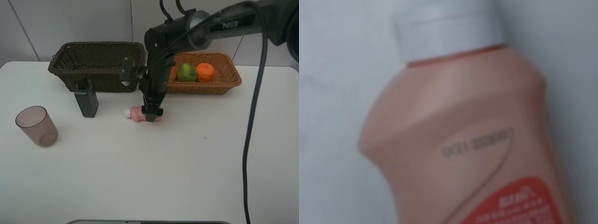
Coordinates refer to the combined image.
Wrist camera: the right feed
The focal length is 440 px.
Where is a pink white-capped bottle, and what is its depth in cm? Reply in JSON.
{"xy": [478, 202], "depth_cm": 11.2}
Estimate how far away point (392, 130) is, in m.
0.111
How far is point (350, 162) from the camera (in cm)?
13.4
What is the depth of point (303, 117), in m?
0.128
